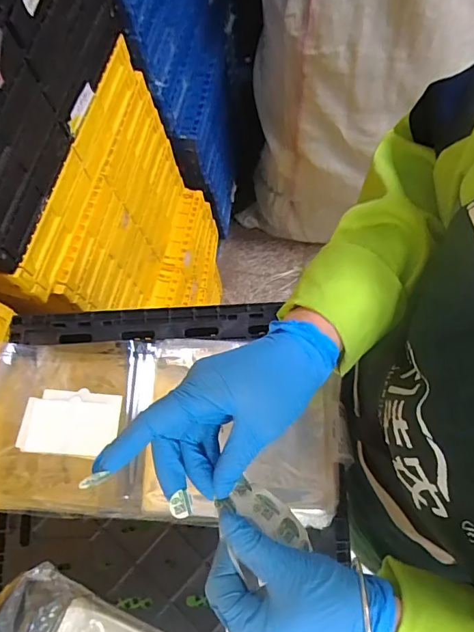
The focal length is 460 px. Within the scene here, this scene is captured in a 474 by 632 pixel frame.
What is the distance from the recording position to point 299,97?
39.10 inches

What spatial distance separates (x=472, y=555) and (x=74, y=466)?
412 millimetres

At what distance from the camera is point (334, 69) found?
35.36 inches

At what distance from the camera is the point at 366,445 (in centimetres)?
45.1

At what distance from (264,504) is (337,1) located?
81.6 centimetres

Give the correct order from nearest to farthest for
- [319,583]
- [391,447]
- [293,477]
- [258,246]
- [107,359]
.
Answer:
[319,583] → [391,447] → [293,477] → [107,359] → [258,246]

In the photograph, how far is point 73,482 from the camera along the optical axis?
50.9 centimetres

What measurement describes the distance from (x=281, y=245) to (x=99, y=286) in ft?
2.78

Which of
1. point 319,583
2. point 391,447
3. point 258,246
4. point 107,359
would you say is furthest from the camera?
point 258,246

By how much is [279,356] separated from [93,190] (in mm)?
527

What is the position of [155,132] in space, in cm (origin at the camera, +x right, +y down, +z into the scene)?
(-14.0, -31.2, 89.7)

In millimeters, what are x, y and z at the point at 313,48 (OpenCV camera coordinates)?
(138, -444, 871)

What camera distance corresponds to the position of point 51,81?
60.2 centimetres

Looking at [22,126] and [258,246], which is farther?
[258,246]

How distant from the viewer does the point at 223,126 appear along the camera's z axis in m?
1.14

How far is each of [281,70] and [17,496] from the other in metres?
0.84

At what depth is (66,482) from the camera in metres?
0.51

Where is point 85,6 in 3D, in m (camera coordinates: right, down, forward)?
(-0.176, -0.354, 0.625)

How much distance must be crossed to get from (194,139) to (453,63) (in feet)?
1.64

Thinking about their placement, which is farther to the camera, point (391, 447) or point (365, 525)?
point (365, 525)

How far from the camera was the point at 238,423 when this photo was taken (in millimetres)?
308

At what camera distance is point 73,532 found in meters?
0.50
